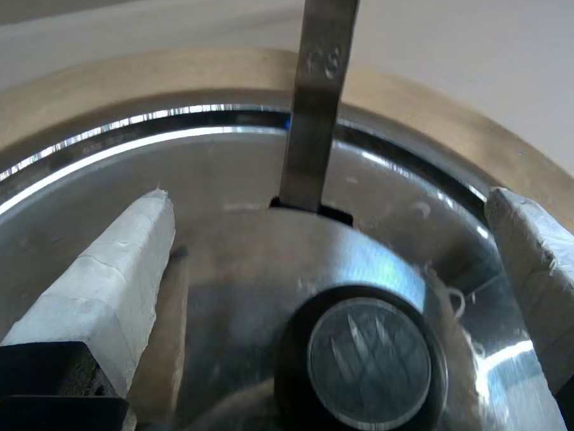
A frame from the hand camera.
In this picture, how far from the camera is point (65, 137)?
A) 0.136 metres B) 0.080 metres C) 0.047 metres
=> A
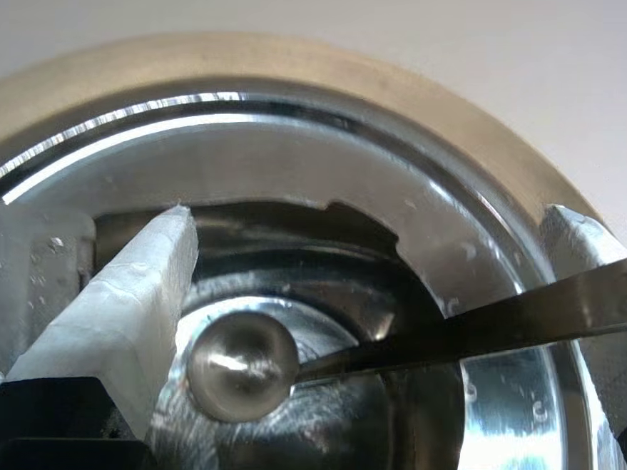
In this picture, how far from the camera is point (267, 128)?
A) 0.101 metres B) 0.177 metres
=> B
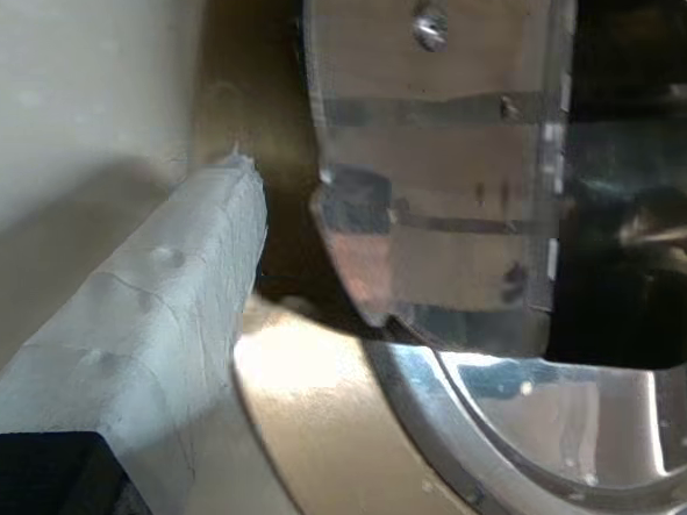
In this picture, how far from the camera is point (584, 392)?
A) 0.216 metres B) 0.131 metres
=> A
